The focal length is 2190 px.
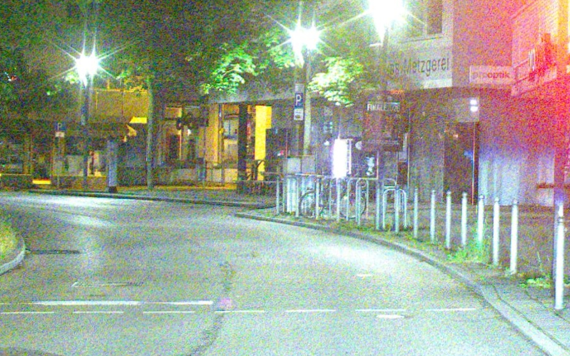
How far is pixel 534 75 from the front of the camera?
171 ft

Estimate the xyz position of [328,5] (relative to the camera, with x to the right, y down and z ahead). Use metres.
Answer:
(1.19, -4.71, 60.13)

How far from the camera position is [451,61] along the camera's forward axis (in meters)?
61.5

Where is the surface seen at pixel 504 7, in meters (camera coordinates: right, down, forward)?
(6.08, -4.70, 60.62)

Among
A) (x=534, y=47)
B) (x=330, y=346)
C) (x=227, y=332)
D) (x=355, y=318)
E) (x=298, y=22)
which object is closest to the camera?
(x=330, y=346)

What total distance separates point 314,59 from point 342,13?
384 inches

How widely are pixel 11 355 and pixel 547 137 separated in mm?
45210

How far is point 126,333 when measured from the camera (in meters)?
19.2

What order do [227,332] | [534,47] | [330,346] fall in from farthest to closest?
[534,47] > [227,332] > [330,346]

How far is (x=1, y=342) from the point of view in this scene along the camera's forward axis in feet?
60.7

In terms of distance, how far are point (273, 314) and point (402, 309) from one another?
143 cm

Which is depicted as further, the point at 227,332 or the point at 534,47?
the point at 534,47

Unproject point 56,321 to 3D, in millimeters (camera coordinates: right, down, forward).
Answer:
(-2166, 1348, 20852)

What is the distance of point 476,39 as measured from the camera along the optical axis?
198 feet

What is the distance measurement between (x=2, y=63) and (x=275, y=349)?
19.0 metres

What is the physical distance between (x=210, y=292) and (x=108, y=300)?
169 cm

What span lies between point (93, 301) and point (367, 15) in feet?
124

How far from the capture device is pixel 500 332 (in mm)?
19153

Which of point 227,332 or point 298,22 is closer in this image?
point 227,332

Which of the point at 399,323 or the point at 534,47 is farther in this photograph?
the point at 534,47

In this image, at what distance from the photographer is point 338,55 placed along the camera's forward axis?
207 ft

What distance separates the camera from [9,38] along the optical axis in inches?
1668

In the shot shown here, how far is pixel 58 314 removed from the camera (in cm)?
2175
